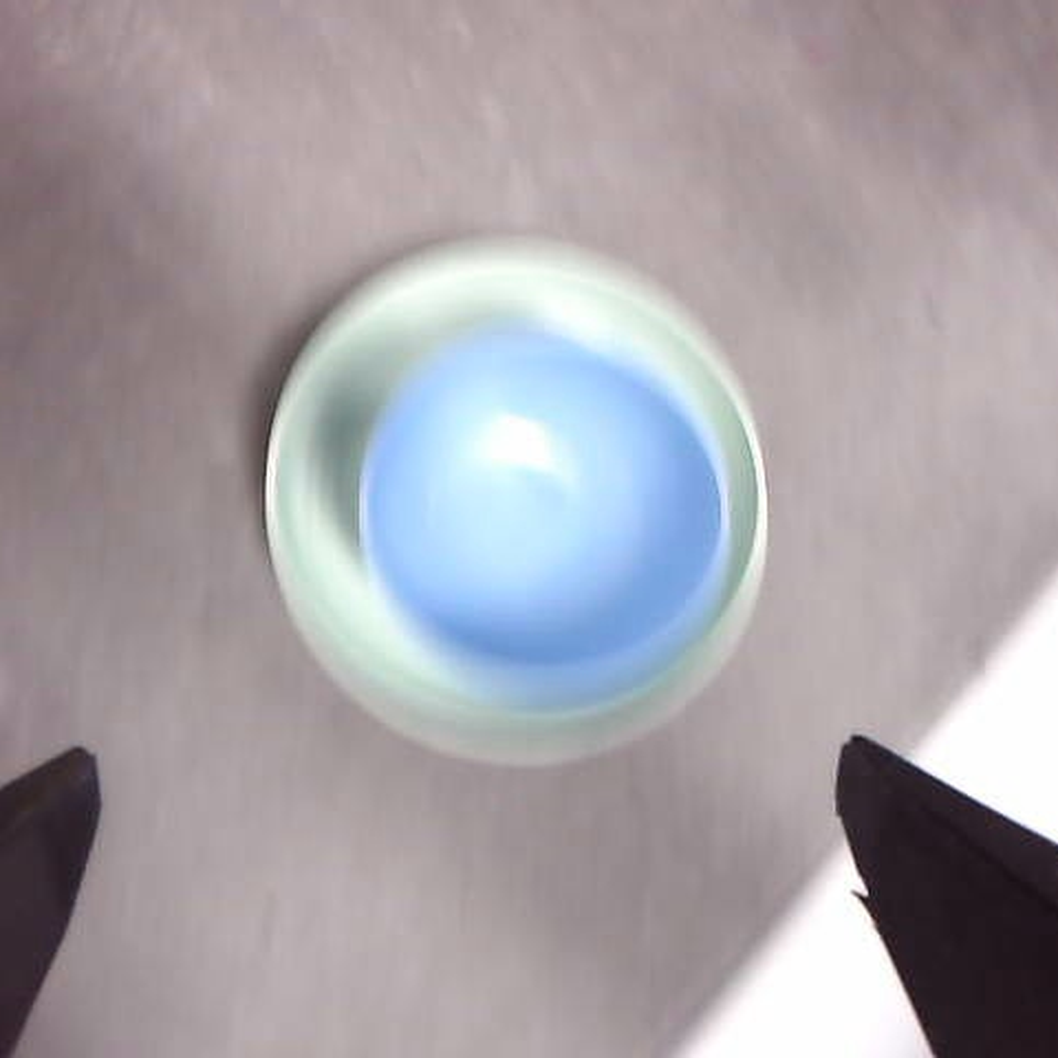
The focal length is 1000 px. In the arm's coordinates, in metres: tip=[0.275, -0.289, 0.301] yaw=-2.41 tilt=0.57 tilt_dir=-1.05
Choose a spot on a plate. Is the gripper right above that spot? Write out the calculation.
Plate: at (329, 514)
Going straight down, the gripper lands at: (385, 742)
Error right in the picture: about -0.023 m
Error up in the picture: about 0.087 m
Picture right, in the arm's axes = (cos(yaw), sin(yaw)) = (cos(-2.41), sin(-2.41)) = (-0.744, -0.668)
Picture up, in the arm's axes = (-sin(yaw), cos(yaw)) = (0.668, -0.744)
Move = error right * picture right + error up * picture up = -0.023 * (-0.744, -0.668) + 0.087 * (0.668, -0.744) = (0.075, -0.049) m
Goal = tip + move = (0.275, -0.289) + (0.075, -0.049) = (0.350, -0.338) m
Length of the move = sqrt(0.075^2 + (-0.049)^2) = 0.090 m
Lined up (within 0.02 m)? 0.090 >= 0.02, so no
